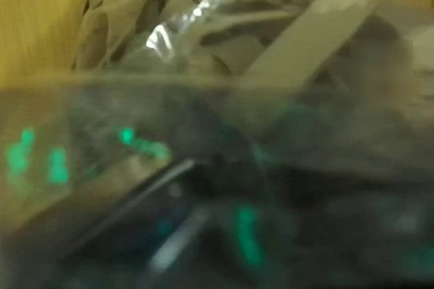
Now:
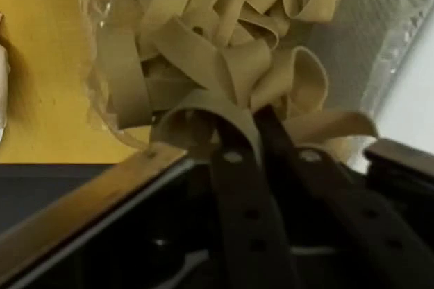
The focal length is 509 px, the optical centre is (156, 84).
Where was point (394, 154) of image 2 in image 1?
out of view
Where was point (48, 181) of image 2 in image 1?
out of view
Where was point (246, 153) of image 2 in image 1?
moved
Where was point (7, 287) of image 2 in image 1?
on the gripper
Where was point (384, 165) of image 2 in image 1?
out of view
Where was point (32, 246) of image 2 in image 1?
on the gripper
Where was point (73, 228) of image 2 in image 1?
on the gripper
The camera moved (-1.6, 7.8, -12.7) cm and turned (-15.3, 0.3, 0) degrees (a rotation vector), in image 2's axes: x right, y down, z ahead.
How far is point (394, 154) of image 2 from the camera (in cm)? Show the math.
Match in image 1: out of view, so can't triangulate
Depth ≈ 12.4 cm
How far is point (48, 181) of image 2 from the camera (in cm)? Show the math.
Match in image 1: out of view, so can't triangulate
Depth ≈ 62.4 cm
